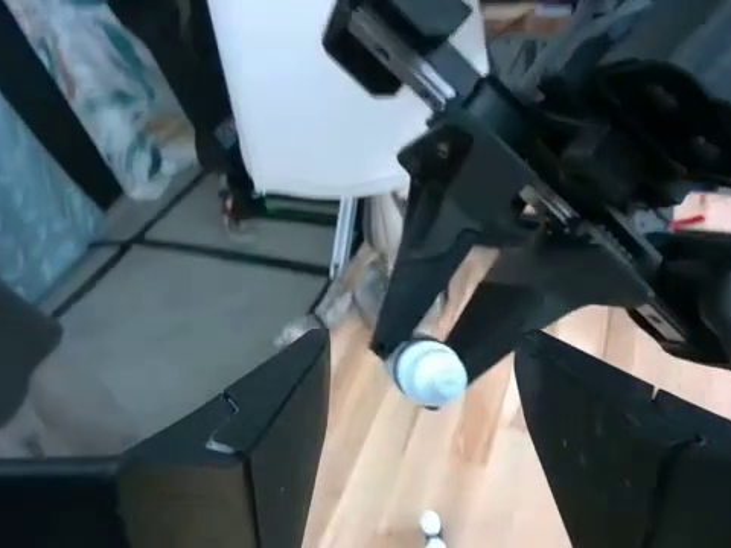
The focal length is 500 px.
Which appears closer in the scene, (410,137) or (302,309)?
(410,137)

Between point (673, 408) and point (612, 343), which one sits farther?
point (612, 343)

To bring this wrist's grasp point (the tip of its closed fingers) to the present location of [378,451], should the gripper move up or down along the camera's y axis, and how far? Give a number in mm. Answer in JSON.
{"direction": "down", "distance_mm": 176}

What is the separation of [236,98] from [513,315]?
13.62 inches

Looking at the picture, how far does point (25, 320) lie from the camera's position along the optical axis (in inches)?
30.62

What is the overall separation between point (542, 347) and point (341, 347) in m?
0.571

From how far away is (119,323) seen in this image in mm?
2027

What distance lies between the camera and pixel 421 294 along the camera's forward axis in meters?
0.152

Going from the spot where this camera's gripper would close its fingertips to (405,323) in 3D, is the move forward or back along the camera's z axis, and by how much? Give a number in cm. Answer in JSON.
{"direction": "forward", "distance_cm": 4.3}

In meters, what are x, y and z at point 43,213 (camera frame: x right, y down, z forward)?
(-1.402, -0.262, 2.197)

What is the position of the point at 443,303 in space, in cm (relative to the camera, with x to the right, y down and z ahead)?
(10.8, 4.0, 67.5)

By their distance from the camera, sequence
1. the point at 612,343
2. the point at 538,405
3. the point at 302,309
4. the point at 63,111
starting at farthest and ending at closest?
the point at 63,111 > the point at 302,309 > the point at 612,343 > the point at 538,405

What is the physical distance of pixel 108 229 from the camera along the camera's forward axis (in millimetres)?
2567

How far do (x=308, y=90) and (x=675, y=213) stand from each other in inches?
22.83

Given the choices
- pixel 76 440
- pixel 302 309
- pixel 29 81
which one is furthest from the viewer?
pixel 29 81

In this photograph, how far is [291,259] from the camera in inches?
83.88

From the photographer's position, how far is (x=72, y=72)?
2.275m

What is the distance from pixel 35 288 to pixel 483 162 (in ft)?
8.273

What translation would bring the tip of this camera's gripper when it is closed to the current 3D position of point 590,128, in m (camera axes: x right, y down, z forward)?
(0.053, -0.061, 0.036)

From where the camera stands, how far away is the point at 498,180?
0.143m

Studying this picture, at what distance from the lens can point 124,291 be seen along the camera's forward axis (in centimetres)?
217.3

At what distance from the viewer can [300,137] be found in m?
0.413

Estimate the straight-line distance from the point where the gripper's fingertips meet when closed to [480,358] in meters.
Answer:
0.058

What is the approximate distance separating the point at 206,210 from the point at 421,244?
2.543 m

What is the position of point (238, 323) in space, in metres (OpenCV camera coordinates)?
(-0.479, 0.187, 1.900)

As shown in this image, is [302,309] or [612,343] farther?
[302,309]

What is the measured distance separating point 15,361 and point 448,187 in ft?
2.669
